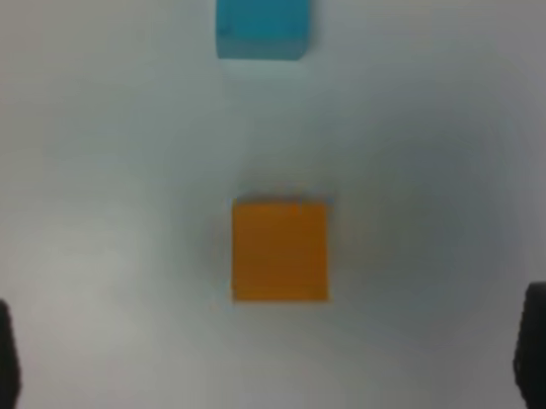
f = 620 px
would 15 inches of forward travel leave the gripper short of the cyan-blue cube at (262, 0) Answer: No
Estimate how far from the lens the orange cube at (280, 249) is. Answer: 9.9 inches
Relative to the hand, does the cyan-blue cube at (262, 0) fall on the left or right? Answer: Right
Please check if the fingers are aligned to the orange cube at (280, 249) within 1 inch. Answer: No
